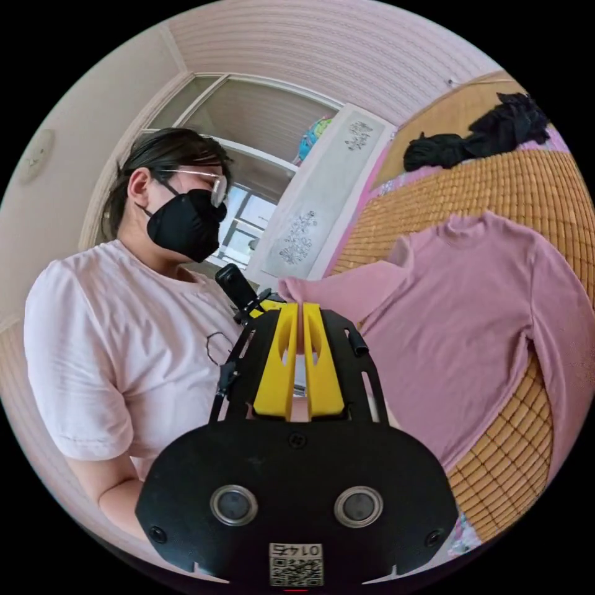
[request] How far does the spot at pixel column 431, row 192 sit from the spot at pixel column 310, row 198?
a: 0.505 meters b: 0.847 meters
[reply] b
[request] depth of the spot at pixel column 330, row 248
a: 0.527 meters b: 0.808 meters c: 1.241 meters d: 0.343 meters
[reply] c
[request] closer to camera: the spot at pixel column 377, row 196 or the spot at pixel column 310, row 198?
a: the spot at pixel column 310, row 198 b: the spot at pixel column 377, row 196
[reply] b
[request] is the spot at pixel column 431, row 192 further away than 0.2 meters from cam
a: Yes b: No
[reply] a
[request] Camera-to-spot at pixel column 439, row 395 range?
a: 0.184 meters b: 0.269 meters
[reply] b
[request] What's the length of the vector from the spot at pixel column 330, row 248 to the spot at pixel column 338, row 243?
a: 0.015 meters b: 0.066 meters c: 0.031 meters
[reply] b
